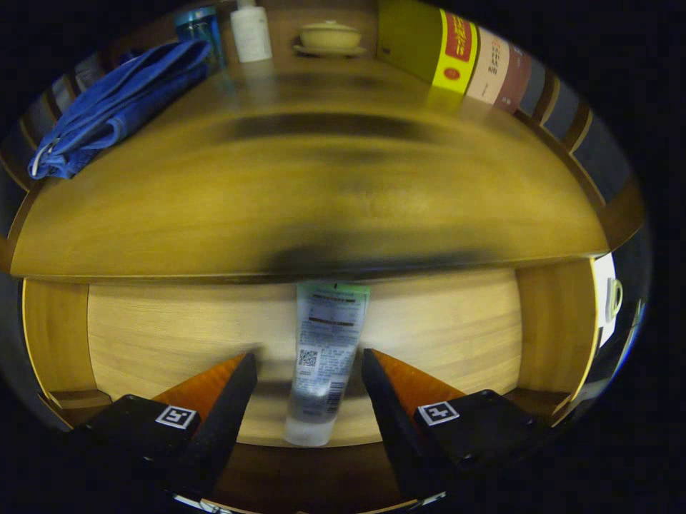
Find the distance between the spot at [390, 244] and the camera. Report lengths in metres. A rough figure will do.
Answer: The spot at [390, 244] sits about 0.13 m away.
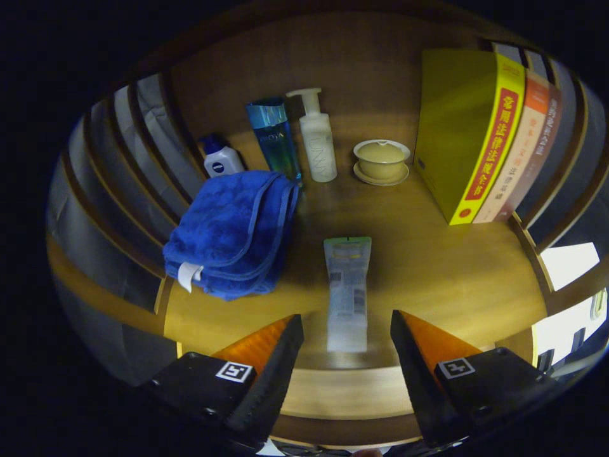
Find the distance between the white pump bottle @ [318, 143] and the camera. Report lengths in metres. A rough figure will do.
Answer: The white pump bottle @ [318, 143] sits about 0.28 m away.
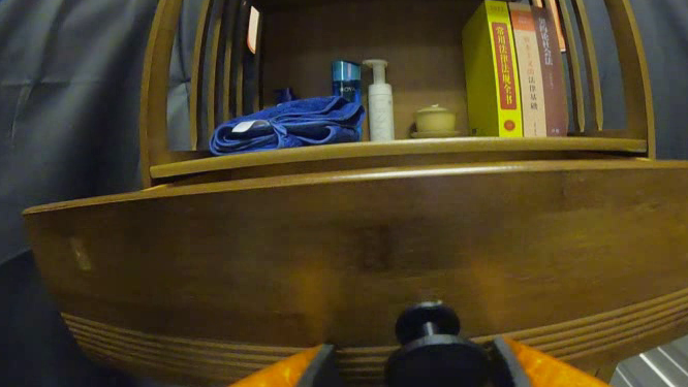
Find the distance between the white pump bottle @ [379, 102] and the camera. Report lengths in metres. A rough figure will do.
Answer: The white pump bottle @ [379, 102] sits about 0.58 m away.
